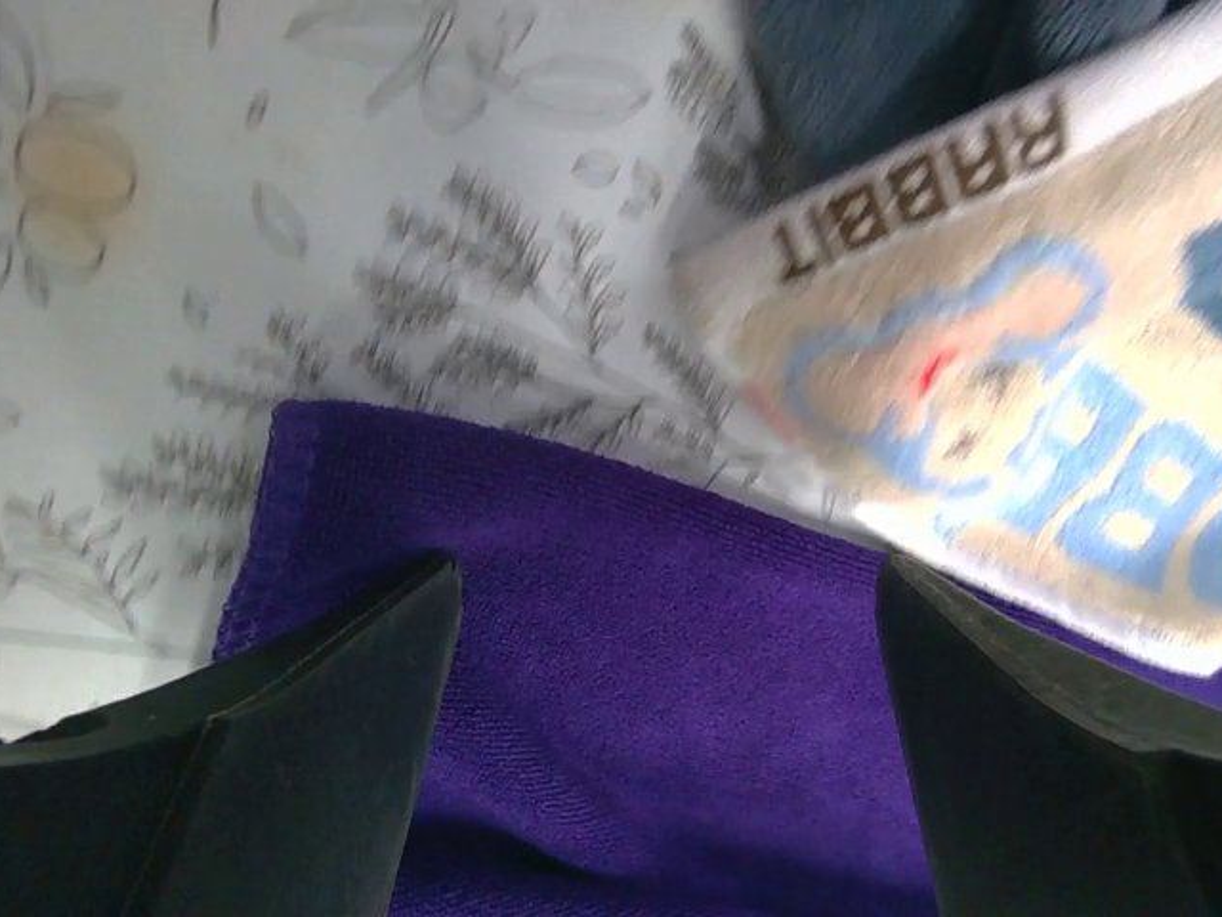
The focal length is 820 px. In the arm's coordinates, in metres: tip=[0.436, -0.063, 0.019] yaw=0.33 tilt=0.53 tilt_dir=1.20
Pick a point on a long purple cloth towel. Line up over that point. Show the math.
Long purple cloth towel: pixel (667, 774)
Spot straight below the gripper: (645, 543)
Gap right in the image ~ 0.003 m
Gap up in the image ~ -0.060 m
Image right, in the arm's axes = (cos(yaw), sin(yaw)) = (cos(0.33), sin(0.33)) = (0.946, 0.324)
Image up, in the arm's axes = (-sin(yaw), cos(yaw)) = (-0.324, 0.946)
Move = gap right * image right + gap up * image up = 0.003 * (0.946, 0.324) + (-0.060) * (-0.324, 0.946) = (0.022, -0.056) m
New position = tip + move = (0.436, -0.063) + (0.022, -0.056) = (0.458, -0.119) m
Distance to move = sqrt(0.022**2 + (-0.056)**2) = 0.060 m
Lined up before the move (within 0.02 m)? 0.060 >= 0.02, so no
